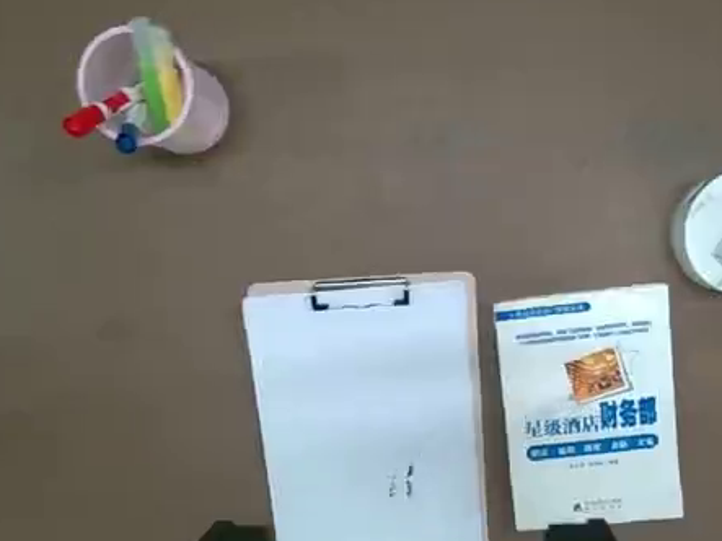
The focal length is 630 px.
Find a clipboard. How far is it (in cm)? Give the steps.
Position in the image: (367, 373)
Edge pixels: (260, 430), (480, 416)
Apparent size = sqrt((480 - 260)**2 + (430 - 416)**2) = 220 px
Actual size ~ 22.3 cm
Depth = focal length * actual size / apparent size = 630 * 22.3 / 220 = 63.9 cm
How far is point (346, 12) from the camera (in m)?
0.576
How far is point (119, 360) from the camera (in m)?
0.629
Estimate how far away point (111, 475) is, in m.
0.649
